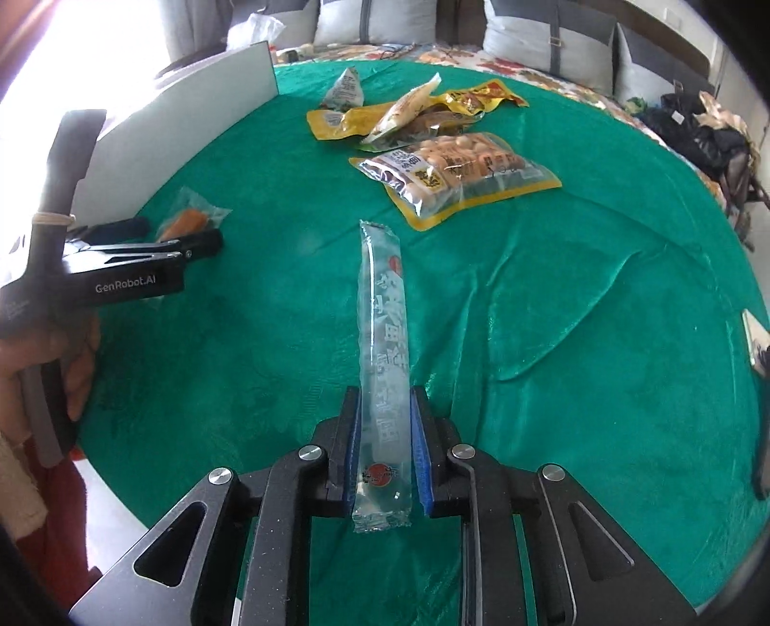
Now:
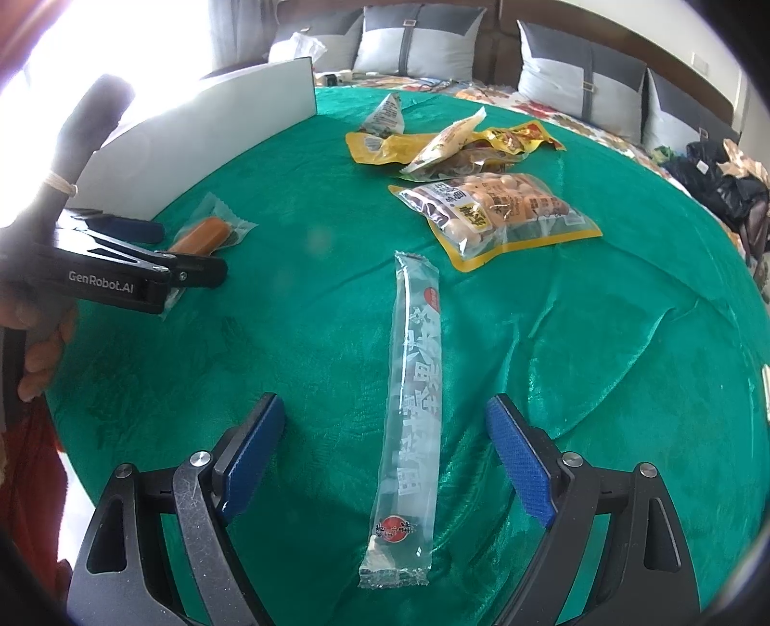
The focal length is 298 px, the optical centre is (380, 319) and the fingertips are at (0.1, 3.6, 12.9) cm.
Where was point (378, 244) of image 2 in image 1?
[343, 212]
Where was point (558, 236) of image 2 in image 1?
[515, 189]
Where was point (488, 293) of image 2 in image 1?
[447, 248]
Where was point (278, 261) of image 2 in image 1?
[255, 239]
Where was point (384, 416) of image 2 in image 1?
[359, 368]
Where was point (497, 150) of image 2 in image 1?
[454, 113]
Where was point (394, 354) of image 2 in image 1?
[363, 317]
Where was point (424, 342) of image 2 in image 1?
[392, 305]
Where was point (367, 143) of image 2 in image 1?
[327, 119]
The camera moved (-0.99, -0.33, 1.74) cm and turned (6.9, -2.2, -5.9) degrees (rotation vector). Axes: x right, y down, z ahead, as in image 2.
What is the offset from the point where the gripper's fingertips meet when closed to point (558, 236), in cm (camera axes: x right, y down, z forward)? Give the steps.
Match in image 1: (515, 189)
Lens distortion: too large to triangulate
Depth by eye: about 17.8 cm
Right of the camera: about 12.6 cm
Down from the camera: about -5.9 cm
Offset = (right, down, depth) - fingertips = (12.6, -5.9, 17.8) - (0.1, 3.6, 12.9) = (12.5, -9.5, 4.9) cm
Between the fingers? no
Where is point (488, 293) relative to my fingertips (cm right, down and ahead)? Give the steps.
Match in image 1: (447, 248)
Lens distortion: too large to triangulate
Depth by eye: about 15.5 cm
Right of the camera: about 5.9 cm
Down from the camera: about -1.4 cm
Offset = (right, down, depth) - fingertips = (5.9, -1.4, 15.5) - (0.1, 3.6, 12.9) = (5.8, -5.0, 2.6) cm
Between the fingers? no
